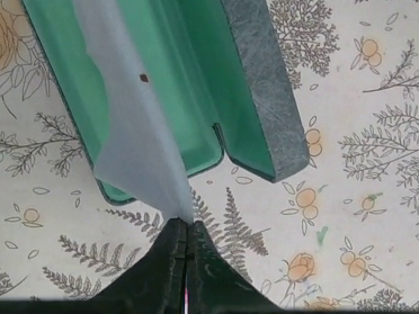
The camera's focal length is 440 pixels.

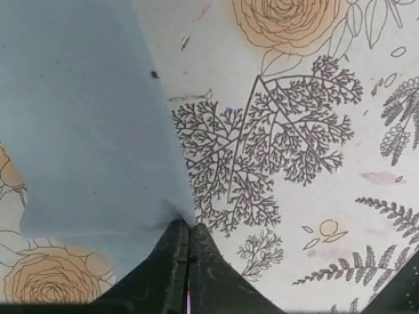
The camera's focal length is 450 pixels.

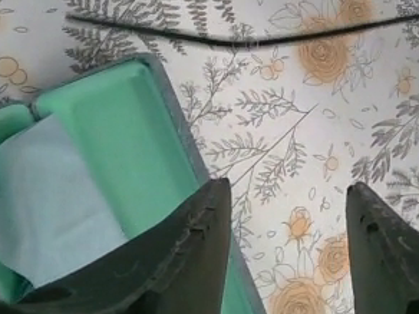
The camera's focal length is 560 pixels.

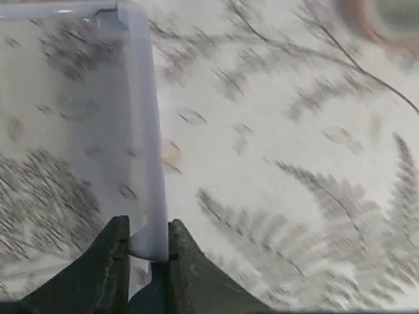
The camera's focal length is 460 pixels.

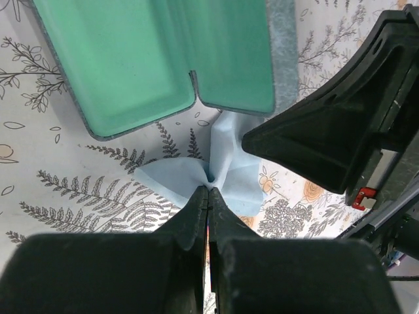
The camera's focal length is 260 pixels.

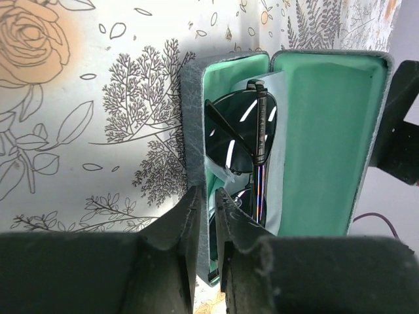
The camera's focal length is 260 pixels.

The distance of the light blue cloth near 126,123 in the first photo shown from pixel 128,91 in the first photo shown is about 1 cm.
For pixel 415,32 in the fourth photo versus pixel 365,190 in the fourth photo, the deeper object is pixel 365,190 in the fourth photo.
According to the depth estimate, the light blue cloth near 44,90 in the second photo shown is 16 cm from the camera.
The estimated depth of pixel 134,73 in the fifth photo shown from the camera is 15 cm.
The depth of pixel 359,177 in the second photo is 18 cm.
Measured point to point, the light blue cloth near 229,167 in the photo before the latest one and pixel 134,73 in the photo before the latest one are 10 cm apart.
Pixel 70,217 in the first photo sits 23 cm from the camera.
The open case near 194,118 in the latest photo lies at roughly 13 cm from the camera.
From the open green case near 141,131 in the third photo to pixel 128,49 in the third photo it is 6 cm.
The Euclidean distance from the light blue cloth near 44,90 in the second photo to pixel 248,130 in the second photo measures 8 cm.
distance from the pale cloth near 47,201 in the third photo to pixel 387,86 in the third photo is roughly 25 cm
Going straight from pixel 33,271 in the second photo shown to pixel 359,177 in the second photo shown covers 14 cm.
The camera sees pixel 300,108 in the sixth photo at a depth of 17 cm.
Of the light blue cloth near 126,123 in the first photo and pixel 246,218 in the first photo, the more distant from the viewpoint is pixel 246,218 in the first photo.
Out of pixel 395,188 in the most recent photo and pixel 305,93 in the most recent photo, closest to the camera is pixel 305,93 in the most recent photo.
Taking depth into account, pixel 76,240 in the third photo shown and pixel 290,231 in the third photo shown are 14 cm apart.
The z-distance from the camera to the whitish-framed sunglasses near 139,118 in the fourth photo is 15 cm.
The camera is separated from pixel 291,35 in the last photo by 21 cm.
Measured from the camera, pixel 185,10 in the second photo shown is 16 cm away.
